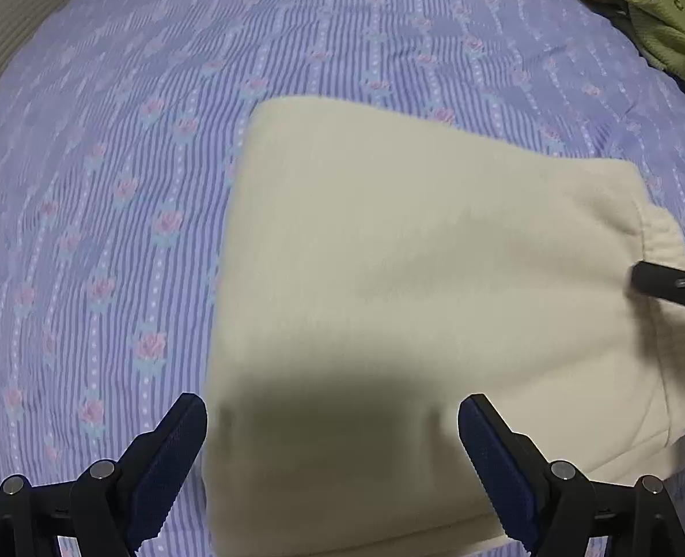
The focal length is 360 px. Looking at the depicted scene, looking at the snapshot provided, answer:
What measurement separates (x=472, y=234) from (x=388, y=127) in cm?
7.5

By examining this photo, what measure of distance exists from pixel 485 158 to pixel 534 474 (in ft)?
0.539

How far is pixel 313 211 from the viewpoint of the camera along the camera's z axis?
6.44 inches

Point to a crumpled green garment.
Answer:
(681, 43)

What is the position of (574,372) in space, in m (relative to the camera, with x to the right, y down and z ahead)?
(0.129, 0.049, 0.161)

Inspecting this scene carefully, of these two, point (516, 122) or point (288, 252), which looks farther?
point (516, 122)

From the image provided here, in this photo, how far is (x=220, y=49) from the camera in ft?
0.951

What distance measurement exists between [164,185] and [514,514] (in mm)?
273

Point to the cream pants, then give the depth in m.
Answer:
(412, 315), 0.152 m

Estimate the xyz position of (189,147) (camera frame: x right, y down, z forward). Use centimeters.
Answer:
(-11.5, -10.1, 23.9)

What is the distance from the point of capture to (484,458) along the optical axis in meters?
0.088

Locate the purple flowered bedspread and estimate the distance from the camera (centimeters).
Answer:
(105, 170), 24.1 centimeters

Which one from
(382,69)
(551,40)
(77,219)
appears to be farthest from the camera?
(551,40)

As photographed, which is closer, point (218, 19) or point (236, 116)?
point (236, 116)

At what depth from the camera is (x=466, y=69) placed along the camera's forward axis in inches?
10.86

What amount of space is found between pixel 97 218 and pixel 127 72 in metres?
0.201

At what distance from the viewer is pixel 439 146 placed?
0.594ft

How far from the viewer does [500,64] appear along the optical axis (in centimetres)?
28.4

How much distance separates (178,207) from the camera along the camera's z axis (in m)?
0.226

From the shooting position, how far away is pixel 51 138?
267mm
